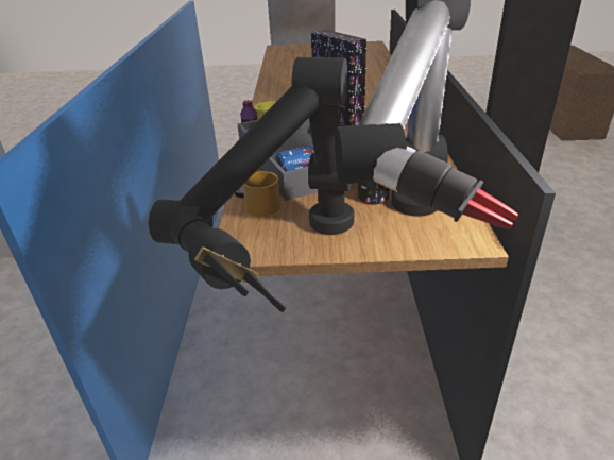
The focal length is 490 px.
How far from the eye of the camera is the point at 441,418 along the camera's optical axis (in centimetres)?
168.4

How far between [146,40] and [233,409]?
136.5 centimetres

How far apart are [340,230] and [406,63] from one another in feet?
1.310

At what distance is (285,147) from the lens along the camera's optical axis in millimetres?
1506

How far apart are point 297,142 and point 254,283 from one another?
88.3 centimetres

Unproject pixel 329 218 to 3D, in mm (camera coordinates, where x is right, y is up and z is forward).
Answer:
(51, 26, 1091)

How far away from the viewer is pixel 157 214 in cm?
85.1

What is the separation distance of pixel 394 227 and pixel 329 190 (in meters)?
0.179

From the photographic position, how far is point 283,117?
2.776 ft

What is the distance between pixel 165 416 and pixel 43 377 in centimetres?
56.2

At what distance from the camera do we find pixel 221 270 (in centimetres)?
66.5

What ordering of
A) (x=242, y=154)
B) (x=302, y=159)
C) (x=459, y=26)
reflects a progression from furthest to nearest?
(x=302, y=159)
(x=459, y=26)
(x=242, y=154)

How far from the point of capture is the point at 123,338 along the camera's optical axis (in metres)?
1.458

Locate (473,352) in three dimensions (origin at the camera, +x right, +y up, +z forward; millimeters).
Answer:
(476, -349, 1377)

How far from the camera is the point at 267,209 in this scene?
3.836 ft

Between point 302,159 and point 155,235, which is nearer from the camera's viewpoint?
point 155,235

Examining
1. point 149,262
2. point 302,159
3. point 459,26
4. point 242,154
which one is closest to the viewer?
point 242,154

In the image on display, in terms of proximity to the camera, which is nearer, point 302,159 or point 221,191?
point 221,191

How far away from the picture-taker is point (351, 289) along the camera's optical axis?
2.280 m

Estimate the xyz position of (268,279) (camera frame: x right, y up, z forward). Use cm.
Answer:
(-18.8, -24.2, 236.7)

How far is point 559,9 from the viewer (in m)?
2.314

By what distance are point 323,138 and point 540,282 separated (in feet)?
5.728
